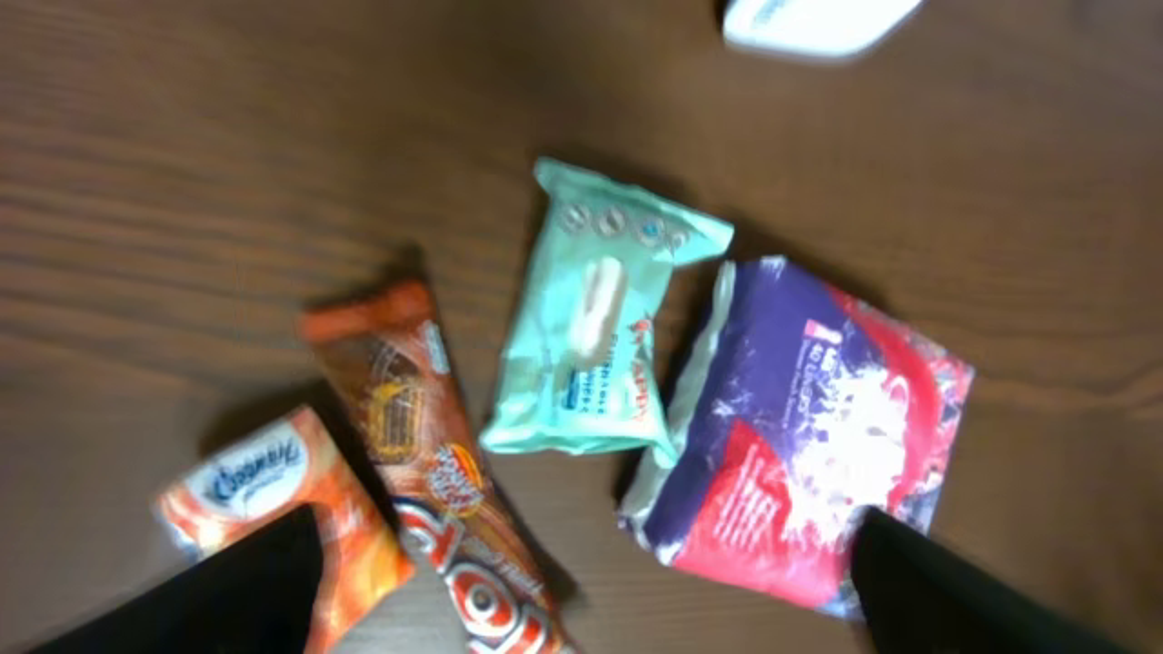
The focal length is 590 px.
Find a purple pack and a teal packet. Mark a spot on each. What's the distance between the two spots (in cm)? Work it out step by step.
Purple pack: at (813, 411), depth: about 23.3 cm
Teal packet: at (578, 406), depth: about 22.7 cm
Difference in the image plane: about 9.3 cm
Depth difference = 23.3 - 22.7 = 0.6 cm
Distance = sqrt(difference in the image plane^2 + depth difference^2) = sqrt(9.3^2 + 0.6^2) = 9.3 cm
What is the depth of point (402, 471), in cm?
21.5
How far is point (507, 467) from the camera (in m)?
0.256
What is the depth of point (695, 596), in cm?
28.3
